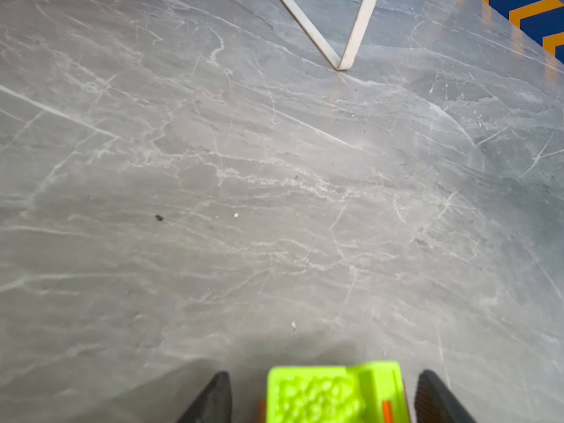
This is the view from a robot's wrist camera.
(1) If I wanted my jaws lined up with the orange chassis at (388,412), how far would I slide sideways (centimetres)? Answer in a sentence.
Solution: Seen from the wrist camera, the orange chassis at (388,412) is offset from the fingertips by 1.7 cm to the right.
